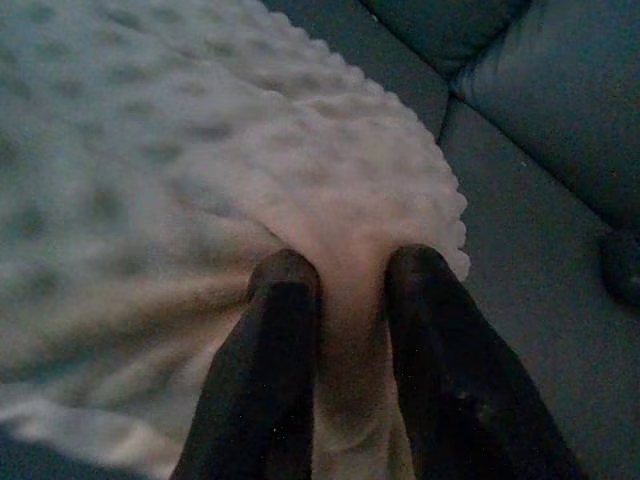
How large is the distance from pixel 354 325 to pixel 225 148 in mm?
63

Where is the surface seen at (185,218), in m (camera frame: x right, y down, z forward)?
(-0.033, -0.004, 0.097)

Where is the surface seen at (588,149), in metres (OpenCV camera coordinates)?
(0.280, -0.089, 0.417)

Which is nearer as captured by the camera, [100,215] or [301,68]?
[100,215]

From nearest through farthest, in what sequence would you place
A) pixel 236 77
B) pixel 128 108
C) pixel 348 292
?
pixel 348 292 < pixel 128 108 < pixel 236 77

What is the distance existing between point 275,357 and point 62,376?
5.9cm

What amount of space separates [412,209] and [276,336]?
6.6 centimetres

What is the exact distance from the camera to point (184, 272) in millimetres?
92

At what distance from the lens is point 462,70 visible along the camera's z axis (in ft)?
1.375

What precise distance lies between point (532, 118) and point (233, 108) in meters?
0.385

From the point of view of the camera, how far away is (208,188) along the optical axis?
10.3 centimetres

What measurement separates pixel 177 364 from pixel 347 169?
0.071 metres

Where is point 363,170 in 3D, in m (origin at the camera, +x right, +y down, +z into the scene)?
(0.013, -0.020, 0.125)

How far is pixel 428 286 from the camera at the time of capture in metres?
0.076

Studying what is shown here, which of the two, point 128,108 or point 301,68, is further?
point 301,68

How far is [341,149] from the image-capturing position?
135 millimetres

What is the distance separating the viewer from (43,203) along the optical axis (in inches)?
3.68

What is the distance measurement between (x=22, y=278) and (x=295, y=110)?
99 mm

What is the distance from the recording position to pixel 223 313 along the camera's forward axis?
0.099 metres

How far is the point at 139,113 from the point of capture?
117 millimetres

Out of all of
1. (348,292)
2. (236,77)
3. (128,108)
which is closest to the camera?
(348,292)

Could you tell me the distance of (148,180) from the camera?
0.103 meters
